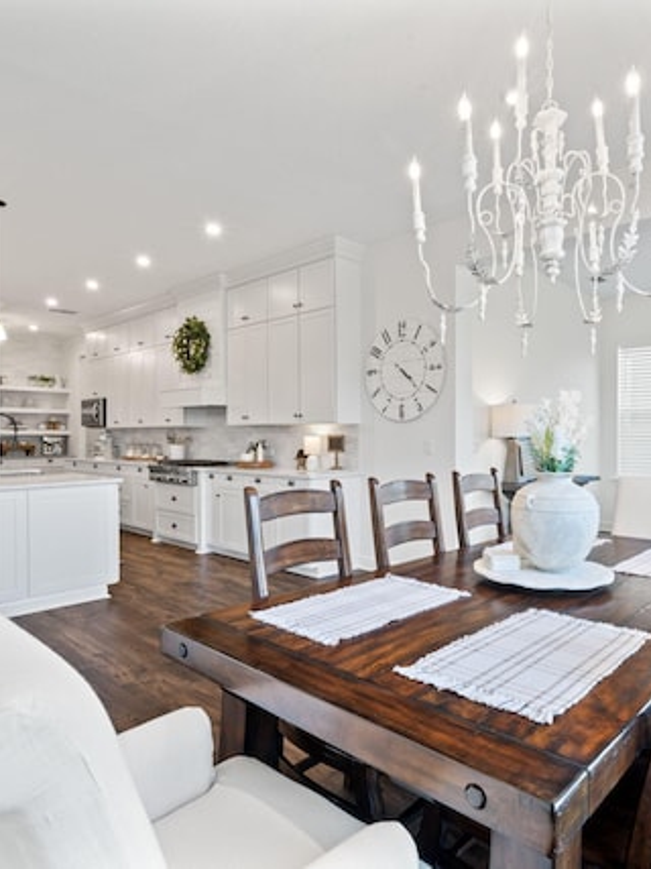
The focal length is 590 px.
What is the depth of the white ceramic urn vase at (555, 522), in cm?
186.3
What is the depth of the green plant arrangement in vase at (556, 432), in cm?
189.2
